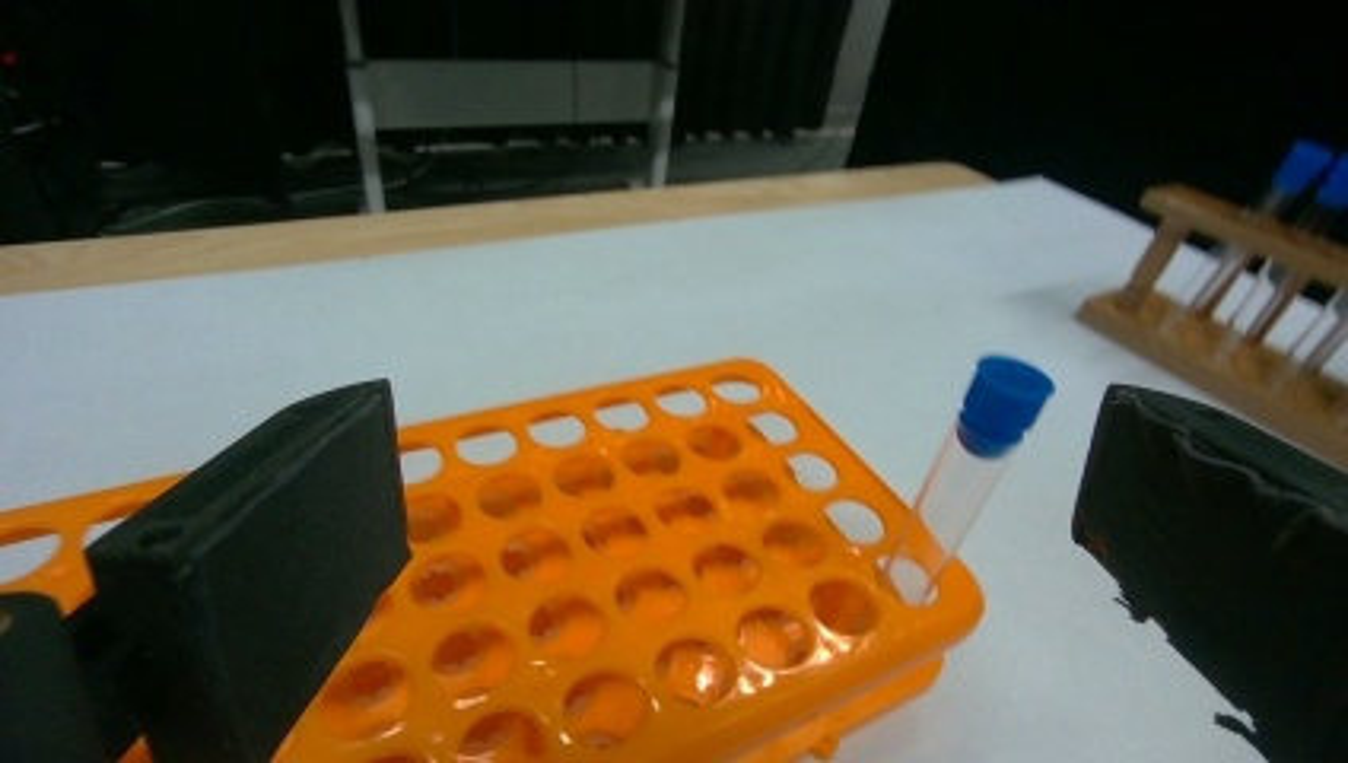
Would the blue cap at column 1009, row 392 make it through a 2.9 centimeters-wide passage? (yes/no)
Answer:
Yes.
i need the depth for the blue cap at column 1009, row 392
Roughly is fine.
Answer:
15 centimeters.
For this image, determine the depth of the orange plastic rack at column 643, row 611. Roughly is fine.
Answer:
18 centimeters.
